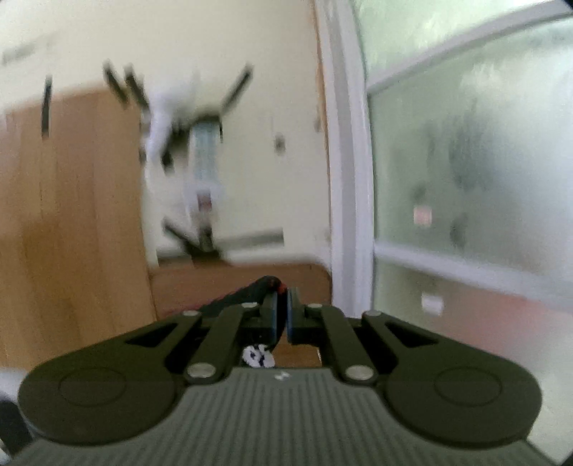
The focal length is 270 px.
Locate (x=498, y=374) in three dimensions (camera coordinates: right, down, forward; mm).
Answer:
(53, 33, 46)

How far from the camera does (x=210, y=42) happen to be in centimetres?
39.1

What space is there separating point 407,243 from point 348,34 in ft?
1.418

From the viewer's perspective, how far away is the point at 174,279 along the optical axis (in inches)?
16.04

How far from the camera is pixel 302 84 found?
45.6 cm

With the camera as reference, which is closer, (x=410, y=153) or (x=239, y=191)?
(x=410, y=153)

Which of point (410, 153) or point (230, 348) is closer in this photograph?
point (230, 348)

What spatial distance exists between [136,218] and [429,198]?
447 millimetres

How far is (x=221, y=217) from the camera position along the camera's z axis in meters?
0.433

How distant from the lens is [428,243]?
0.324 metres

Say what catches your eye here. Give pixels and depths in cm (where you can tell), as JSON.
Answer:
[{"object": "dark stand", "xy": [176, 136], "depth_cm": 38.7}, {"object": "frosted window", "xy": [466, 143]}, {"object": "garment", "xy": [258, 287]}]

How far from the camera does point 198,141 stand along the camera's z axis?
1.239 feet

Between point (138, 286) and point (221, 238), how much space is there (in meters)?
0.165

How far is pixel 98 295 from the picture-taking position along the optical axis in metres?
0.371

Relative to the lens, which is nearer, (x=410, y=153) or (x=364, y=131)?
(x=410, y=153)

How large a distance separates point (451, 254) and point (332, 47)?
463 mm

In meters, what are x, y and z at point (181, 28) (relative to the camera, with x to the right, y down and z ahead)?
(-0.215, -0.429, 0.369)

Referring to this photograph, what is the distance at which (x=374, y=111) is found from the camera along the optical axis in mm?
410
